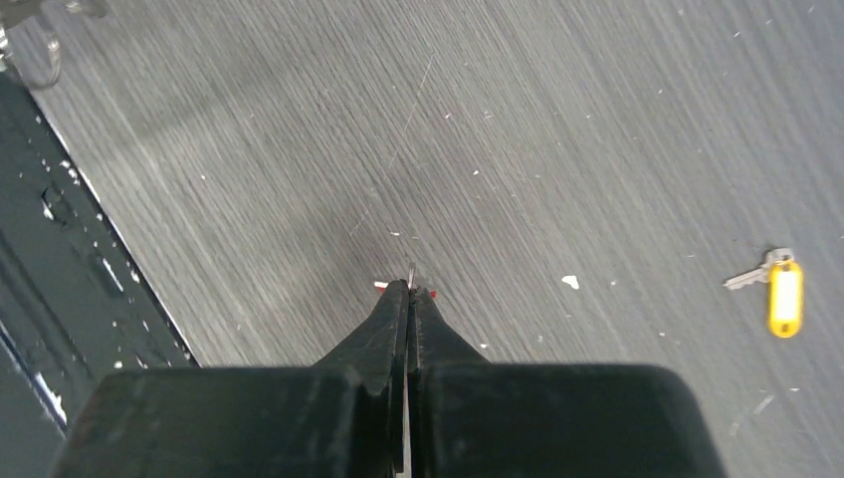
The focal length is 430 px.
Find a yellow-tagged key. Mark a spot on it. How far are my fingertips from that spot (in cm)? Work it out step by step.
Where the fingertips would meet: at (408, 296), depth ≈ 14.9 cm
Yellow-tagged key: at (786, 273), depth ≈ 26.9 cm
Ahead = object depth − fingertip depth = 26.9 − 14.9 = 12.0 cm
Right of the fingertips ≈ 23.7 cm
Down from the fingertips ≈ 0.0 cm
Total distance = √(ahead² + right² + down²) = √(12.0² + 23.7² + 0.0²) = 26.6 cm
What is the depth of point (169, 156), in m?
0.209
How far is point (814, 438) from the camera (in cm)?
27.4
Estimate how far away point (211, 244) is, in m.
0.211
